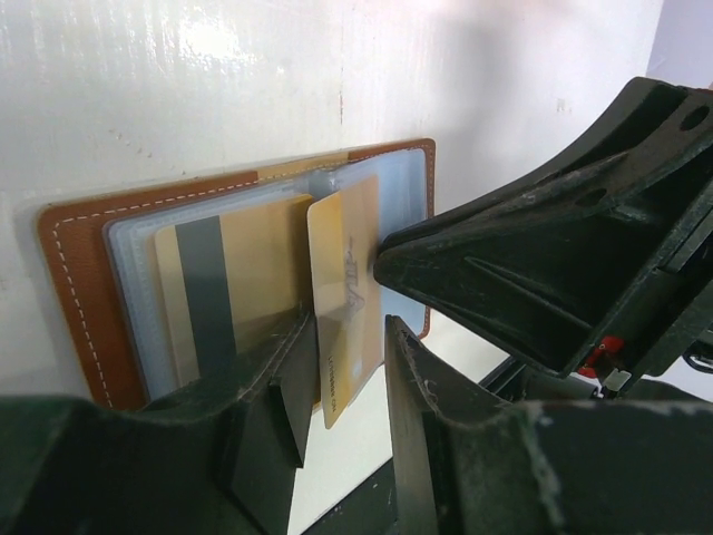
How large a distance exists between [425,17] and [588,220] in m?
0.106

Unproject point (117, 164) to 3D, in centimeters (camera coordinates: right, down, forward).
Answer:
(-6.1, -2.6, 10.9)

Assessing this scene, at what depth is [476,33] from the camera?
8.18 inches

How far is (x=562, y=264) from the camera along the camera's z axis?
151 millimetres

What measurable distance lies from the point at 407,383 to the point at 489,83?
193mm

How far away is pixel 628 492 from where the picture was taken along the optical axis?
0.030 meters

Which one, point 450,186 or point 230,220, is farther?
point 450,186

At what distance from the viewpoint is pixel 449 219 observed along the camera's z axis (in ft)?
0.587

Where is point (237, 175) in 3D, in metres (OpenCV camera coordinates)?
(-0.037, -0.028, 0.132)

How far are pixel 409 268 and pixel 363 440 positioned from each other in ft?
0.350

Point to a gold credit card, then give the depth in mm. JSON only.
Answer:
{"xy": [343, 268], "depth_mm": 167}

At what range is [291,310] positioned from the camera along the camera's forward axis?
159 mm

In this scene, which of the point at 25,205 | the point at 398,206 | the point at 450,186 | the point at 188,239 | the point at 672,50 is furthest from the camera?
the point at 672,50

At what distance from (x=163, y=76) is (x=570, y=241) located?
133 millimetres

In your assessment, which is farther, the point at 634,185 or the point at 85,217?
the point at 634,185

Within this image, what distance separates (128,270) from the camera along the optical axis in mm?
115

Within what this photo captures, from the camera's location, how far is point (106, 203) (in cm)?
10.8

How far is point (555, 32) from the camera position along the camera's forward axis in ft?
0.883
